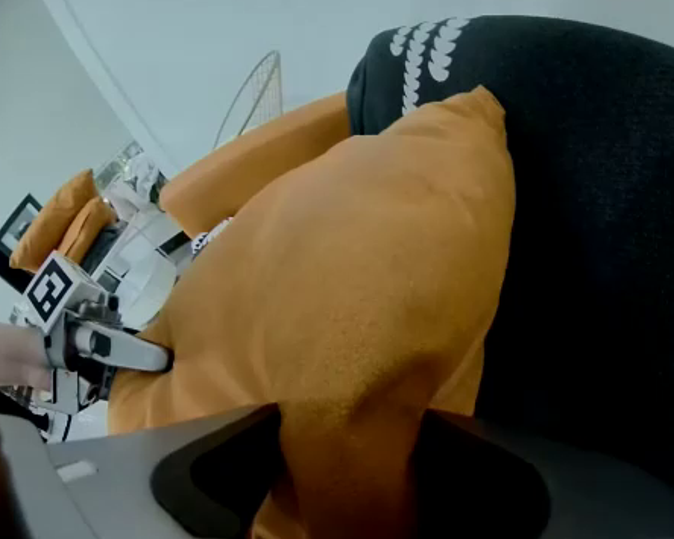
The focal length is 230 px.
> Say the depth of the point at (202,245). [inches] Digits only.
22.1
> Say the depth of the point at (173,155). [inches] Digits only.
43.2
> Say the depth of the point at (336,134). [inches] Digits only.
20.2
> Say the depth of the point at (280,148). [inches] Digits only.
20.0
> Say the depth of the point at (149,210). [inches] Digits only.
48.6
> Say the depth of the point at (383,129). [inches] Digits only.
15.8
